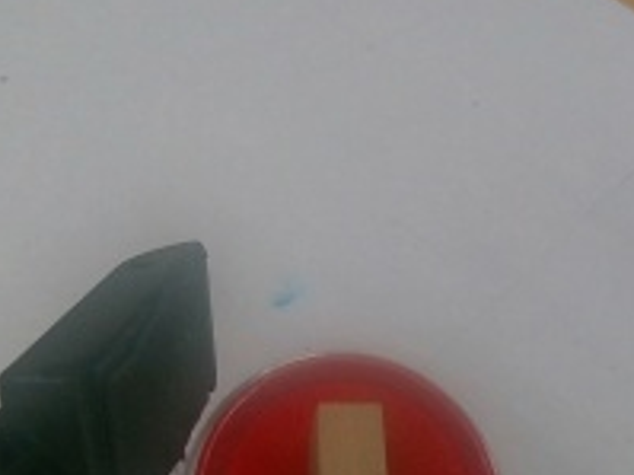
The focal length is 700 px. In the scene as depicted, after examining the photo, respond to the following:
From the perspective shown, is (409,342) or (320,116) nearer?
(409,342)

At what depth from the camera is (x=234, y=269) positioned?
0.729 feet

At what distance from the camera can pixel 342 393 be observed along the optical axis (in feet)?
0.610

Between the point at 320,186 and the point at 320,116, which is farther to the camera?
the point at 320,116

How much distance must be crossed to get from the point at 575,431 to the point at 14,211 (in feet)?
0.605

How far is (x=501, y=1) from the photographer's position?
34.3cm

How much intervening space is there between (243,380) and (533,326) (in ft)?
0.315

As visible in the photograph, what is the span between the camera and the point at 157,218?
0.231m

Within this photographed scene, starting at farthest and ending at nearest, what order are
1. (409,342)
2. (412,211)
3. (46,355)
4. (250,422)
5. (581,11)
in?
(581,11) → (412,211) → (409,342) → (250,422) → (46,355)

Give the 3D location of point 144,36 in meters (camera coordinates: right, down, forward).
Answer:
(-0.067, -0.079, 0.288)

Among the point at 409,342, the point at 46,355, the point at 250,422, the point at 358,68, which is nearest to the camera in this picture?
the point at 46,355

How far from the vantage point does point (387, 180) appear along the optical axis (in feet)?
0.838

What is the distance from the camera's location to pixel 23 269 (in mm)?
213

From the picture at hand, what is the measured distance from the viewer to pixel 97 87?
0.870 feet

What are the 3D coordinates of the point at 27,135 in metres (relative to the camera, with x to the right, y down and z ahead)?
(-0.096, -0.034, 0.247)

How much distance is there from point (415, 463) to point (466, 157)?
13.4cm

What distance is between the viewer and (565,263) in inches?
9.51

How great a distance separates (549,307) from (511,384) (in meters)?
0.035

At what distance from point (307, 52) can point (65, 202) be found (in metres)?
0.120

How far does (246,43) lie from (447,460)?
192 millimetres

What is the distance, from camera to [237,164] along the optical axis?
251mm

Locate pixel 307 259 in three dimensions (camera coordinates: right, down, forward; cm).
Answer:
(-0.2, 0.7, 22.8)

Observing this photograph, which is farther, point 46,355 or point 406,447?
point 406,447
